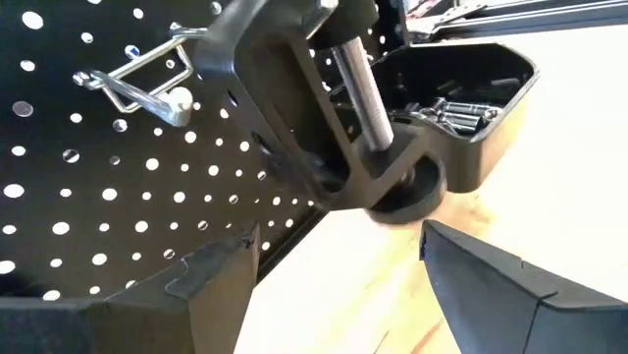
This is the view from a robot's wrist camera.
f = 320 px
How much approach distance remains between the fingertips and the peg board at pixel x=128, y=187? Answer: 0.058 meters or so.
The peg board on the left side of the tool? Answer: Yes.
